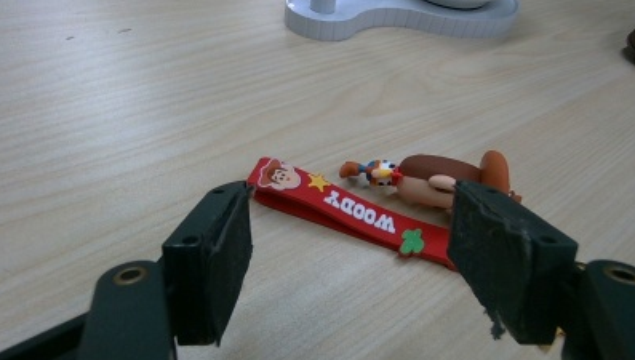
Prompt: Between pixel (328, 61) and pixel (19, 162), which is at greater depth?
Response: pixel (328, 61)

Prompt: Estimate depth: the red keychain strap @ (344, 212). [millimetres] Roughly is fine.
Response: 146mm

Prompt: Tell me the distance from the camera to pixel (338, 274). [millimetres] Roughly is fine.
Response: 136mm

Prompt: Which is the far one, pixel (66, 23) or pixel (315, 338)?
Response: pixel (66, 23)

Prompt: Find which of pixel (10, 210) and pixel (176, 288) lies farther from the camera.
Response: pixel (10, 210)

